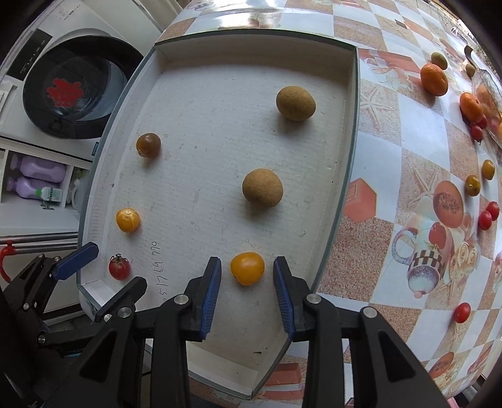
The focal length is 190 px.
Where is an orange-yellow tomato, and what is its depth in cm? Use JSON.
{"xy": [247, 268], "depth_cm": 11.6}
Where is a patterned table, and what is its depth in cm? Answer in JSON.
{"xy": [376, 194], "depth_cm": 11.8}
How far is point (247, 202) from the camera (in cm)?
13.5
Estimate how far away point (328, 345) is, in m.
0.048
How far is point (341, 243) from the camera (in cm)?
12.3
